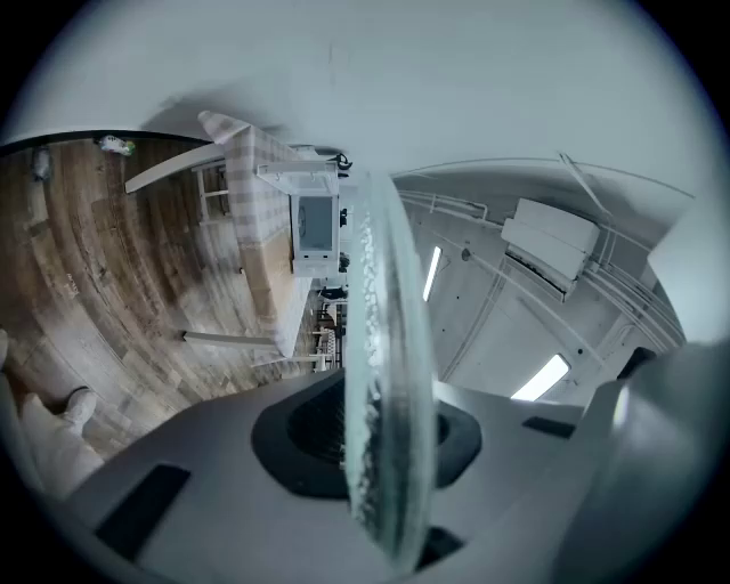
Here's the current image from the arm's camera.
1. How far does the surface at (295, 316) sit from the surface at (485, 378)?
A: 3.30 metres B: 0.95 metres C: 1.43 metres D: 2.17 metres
A: 3.30 metres
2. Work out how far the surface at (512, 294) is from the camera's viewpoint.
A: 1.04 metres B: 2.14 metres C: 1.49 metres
B: 2.14 metres
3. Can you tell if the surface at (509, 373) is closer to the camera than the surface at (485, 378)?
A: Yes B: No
A: Yes
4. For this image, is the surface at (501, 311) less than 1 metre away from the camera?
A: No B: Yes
A: No
